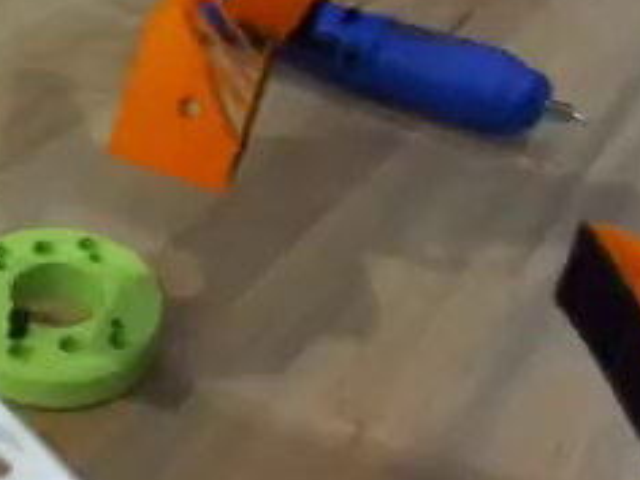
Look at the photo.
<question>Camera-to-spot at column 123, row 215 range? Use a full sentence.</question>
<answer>The distance between the camera and the spot at column 123, row 215 comes out to 46.1cm.</answer>
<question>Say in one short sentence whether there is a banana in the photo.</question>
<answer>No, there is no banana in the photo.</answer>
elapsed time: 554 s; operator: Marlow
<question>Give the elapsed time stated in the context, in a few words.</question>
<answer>554 s</answer>
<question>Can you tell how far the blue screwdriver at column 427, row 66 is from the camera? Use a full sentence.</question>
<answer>The image puts the blue screwdriver at column 427, row 66 at a depth of 56.8cm.</answer>
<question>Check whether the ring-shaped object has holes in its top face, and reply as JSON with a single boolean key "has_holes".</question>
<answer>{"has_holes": true}</answer>
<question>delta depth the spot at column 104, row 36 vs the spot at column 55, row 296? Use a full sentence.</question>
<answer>The depth offset of the spot at column 104, row 36 relative to the spot at column 55, row 296 is 19.9cm.</answer>
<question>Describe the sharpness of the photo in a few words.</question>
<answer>Soft and somewhat blurry.</answer>
